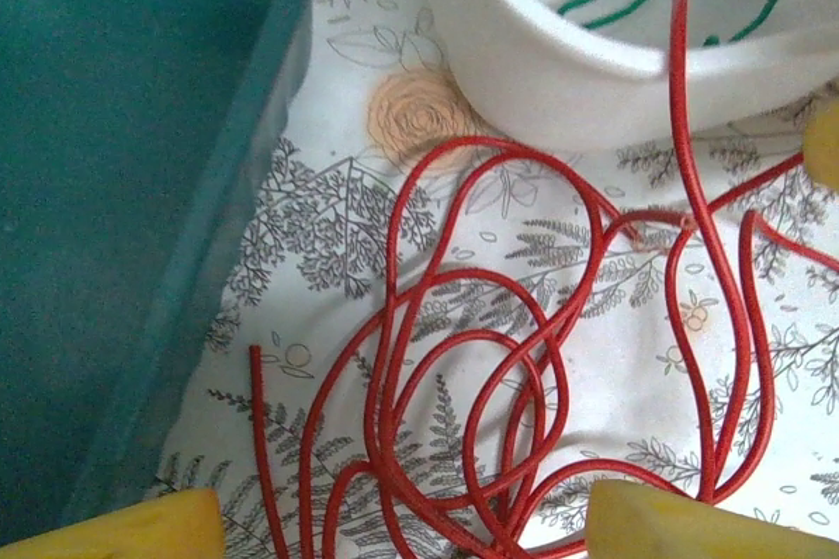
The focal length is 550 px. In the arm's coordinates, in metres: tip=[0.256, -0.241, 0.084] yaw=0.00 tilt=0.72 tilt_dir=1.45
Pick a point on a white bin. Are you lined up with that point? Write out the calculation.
White bin: at (558, 89)
Going straight down, the gripper lands at: (380, 491)
Gap right in the picture ≈ 0.045 m
Gap up in the picture ≈ 0.102 m
Picture right, in the arm's axes = (cos(yaw), sin(yaw)) = (cos(0.00), sin(0.00)) = (1.000, 0.000)
Picture up, in the arm's axes = (-sin(yaw), cos(yaw)) = (0.000, 1.000)
Move = gap right * picture right + gap up * picture up = 0.045 * (1.000, 0.000) + 0.102 * (0.000, 1.000) = (0.045, 0.102) m
Target = tip + move = (0.256, -0.241) + (0.045, 0.102) = (0.301, -0.139) m
Length of the move = sqrt(0.045^2 + 0.102^2) = 0.111 m
Lined up (within 0.02 m)? 0.111 >= 0.02, so no
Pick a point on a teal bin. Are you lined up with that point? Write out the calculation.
Teal bin: at (68, 228)
Going straight down, the gripper lands at: (380, 491)
Gap right in the picture ≈ -0.095 m
Gap up in the picture ≈ 0.078 m
Picture right, in the arm's axes = (cos(yaw), sin(yaw)) = (cos(0.00), sin(0.00)) = (1.000, 0.000)
Picture up, in the arm's axes = (-sin(yaw), cos(yaw)) = (0.000, 1.000)
Move = gap right * picture right + gap up * picture up = -0.095 * (1.000, 0.000) + 0.078 * (0.000, 1.000) = (-0.095, 0.078) m
Target = tip + move = (0.256, -0.241) + (-0.095, 0.078) = (0.161, -0.163) m
Length of the move = sqrt((-0.095)^2 + 0.078^2) = 0.123 m
Lined up (within 0.02 m)? 0.123 >= 0.02, so no
